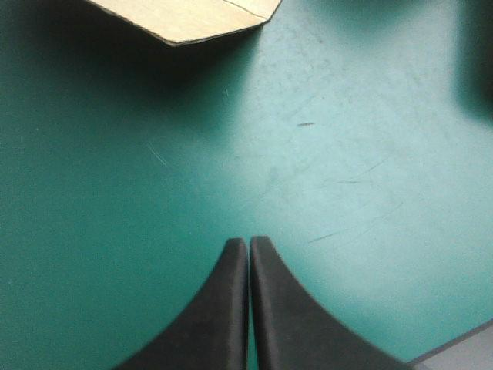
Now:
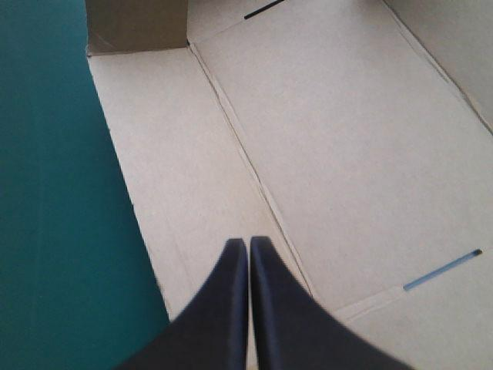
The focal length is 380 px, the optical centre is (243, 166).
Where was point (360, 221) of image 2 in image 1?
[372, 114]
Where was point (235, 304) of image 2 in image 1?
on the gripper
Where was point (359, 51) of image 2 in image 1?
out of view
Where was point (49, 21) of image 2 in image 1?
out of view
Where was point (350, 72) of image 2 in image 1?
out of view
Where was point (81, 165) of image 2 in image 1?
out of view
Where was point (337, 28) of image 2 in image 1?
out of view
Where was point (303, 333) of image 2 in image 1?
on the gripper
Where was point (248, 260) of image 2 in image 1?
on the gripper
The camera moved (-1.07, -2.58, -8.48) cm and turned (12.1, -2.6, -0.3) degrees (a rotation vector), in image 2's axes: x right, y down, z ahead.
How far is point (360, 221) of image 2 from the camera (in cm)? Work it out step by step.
Same point in image 1: (372, 114)
Lens distortion: small
With the camera's turn undone = (372, 114) rotated by (-12.1, 2.6, 0.3) degrees = (391, 195)
Disparity in x = 391 - 360 = 31 px
Pixels from centre = 391 - 243 = 148 px
Depth = (focal length * move right - pixels from centre * move ahead) / disparity = (380 * (-1.07) - 148 * (-8.48)) / 31 = (-406.6 - (-1255.04)) / 31 = 848.44 / 31 = 27.4 cm
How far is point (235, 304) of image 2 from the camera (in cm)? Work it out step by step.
Same point in image 1: it moves with the camera, so can't triangulate
Depth: about 8.0 cm
